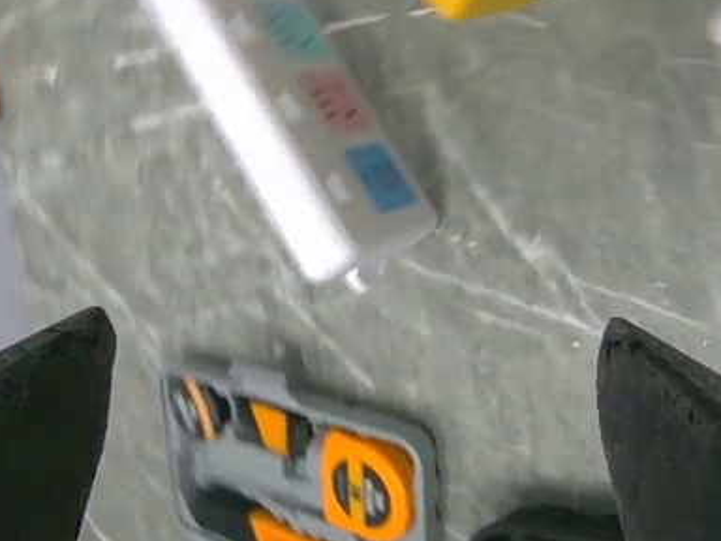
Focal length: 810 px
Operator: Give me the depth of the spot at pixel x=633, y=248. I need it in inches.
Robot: Approximately 13.4in.
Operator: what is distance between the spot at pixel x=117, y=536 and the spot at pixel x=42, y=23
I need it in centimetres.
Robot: It comes to 39.2cm.
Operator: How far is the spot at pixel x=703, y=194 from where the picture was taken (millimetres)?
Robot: It's roughly 317mm from the lens.
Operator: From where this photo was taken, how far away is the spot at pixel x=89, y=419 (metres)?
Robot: Close to 0.138m.
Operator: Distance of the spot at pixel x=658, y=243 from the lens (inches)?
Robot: Estimated at 13.1in.
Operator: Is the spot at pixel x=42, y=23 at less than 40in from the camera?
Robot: Yes
